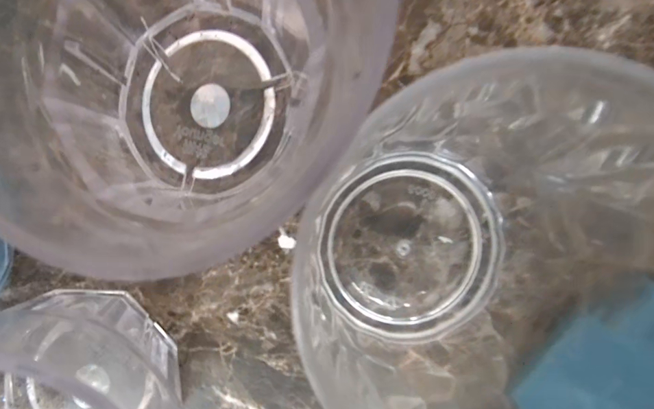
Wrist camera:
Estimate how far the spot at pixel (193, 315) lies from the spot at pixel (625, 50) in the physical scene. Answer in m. 0.153 m
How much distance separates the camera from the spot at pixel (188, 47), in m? 0.158 m
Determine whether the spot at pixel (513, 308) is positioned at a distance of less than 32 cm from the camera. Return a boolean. true
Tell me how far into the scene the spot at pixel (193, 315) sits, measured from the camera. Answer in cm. 15.9 cm
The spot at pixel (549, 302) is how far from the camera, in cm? 17.0 cm
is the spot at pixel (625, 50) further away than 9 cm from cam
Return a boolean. true
